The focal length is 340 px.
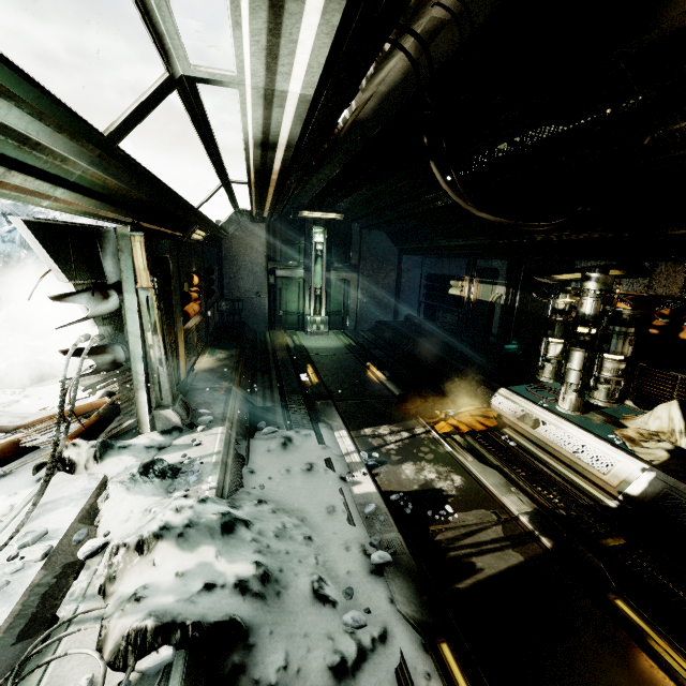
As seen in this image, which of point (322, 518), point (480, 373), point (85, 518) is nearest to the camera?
point (85, 518)

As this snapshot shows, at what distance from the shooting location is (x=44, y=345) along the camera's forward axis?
31.6ft

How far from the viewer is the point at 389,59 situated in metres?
2.93

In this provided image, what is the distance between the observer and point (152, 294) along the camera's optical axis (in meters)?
4.10

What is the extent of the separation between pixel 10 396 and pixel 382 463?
711cm

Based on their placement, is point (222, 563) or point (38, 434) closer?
point (222, 563)

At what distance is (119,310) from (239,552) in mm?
3589

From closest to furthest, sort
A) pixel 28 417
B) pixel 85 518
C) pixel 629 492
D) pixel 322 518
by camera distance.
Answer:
pixel 85 518
pixel 322 518
pixel 629 492
pixel 28 417

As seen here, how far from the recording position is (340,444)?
5.43 m

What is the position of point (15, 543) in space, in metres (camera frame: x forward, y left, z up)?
(2.84, 2.71, -1.66)

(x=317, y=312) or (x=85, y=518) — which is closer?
(x=85, y=518)

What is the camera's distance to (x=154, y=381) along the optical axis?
14.9ft

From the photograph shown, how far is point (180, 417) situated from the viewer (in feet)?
15.6

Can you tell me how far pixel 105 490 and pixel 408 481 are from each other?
3547 mm

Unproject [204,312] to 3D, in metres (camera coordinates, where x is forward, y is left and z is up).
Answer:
(9.27, 3.75, 0.83)

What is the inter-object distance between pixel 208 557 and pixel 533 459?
189 inches

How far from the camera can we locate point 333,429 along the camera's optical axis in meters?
5.90

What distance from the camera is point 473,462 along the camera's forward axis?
509cm

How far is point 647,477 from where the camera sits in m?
4.39

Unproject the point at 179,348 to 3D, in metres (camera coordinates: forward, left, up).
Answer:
(5.85, 2.79, -0.10)

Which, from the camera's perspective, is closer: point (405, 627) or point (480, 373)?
point (405, 627)

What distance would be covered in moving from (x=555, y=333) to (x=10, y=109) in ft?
23.4

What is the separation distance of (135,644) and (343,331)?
40.6ft
